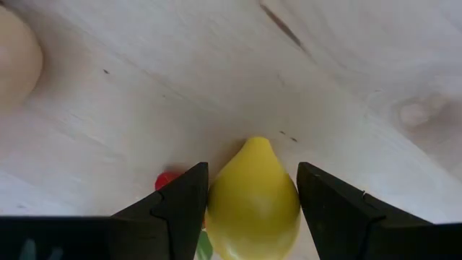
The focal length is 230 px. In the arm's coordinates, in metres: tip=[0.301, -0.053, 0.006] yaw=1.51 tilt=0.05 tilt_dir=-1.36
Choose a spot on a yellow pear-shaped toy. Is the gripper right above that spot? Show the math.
Yellow pear-shaped toy: pixel (253, 198)
Where the gripper would land: (254, 173)
Error right in the picture ≈ -0.001 m
Error up in the picture ≈ -0.002 m
Picture right, in the arm's axes = (cos(yaw), sin(yaw)) = (cos(1.51), sin(1.51)) = (0.061, 0.998)
Picture up, in the arm's axes = (-sin(yaw), cos(yaw)) = (-0.998, 0.061)
Move = error right · picture right + error up · picture up = -0.001 · (0.061, 0.998) + (-0.002) · (-0.998, 0.061) = (0.002, -0.001) m
New position = tip + move = (0.301, -0.053) + (0.002, -0.001) = (0.303, -0.054) m
Length of the move = √(0.002² + (-0.001)²) = 0.002 m
Lined up (within 0.02 m)? 0.002 < 0.02, so yes
